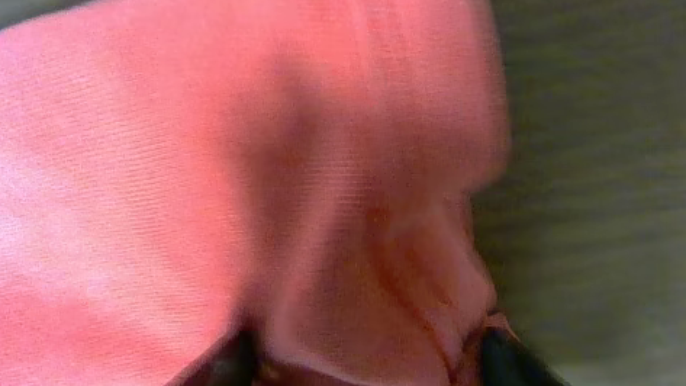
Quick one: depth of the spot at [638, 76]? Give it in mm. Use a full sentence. Seen from the camera, the spot at [638, 76] lies at a depth of 86 millimeters.
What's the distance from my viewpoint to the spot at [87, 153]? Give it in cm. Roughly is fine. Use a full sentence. From the viewpoint of this photo, the spot at [87, 153] is 9 centimeters away.
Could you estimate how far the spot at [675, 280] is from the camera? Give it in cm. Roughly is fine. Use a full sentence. Looking through the camera, the spot at [675, 280] is about 9 centimeters away.
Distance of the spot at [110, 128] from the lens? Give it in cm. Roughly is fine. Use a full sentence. The range from the camera to the spot at [110, 128] is 9 centimeters.
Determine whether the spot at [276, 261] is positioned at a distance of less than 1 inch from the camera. no
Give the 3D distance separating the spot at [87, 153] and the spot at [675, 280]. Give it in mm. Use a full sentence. As the crow flies, the spot at [87, 153] to the spot at [675, 280] is 117 millimeters.
